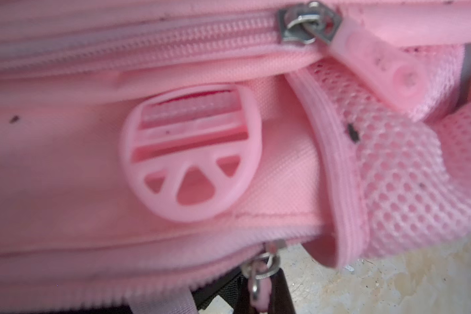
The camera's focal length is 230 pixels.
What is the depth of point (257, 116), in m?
0.067
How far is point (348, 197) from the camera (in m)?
0.061
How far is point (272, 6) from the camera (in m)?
0.066
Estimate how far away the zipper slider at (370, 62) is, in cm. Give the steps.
True size ~ 4.8 cm
Opposite edges: (283, 9), (424, 95)
Size in the image = sqrt((424 - 283)**2 + (95 - 9)**2) = 165 px
Depth = focal length * true size / size in the image = 230 * 4.8 / 165 = 6.7 cm
